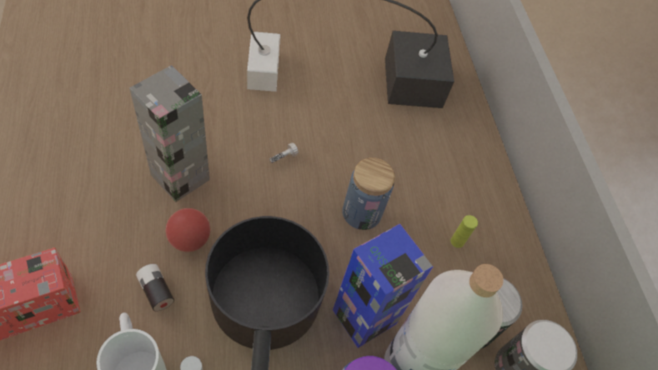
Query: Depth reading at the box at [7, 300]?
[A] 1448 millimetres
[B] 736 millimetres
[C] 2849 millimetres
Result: B
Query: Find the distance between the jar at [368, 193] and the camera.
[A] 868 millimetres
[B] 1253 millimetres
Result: A
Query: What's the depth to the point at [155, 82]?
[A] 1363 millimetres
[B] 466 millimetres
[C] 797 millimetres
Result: C
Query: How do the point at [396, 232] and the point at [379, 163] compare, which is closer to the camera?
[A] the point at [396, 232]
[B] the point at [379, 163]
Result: A
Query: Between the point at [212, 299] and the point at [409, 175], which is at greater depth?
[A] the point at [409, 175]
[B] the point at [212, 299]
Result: A
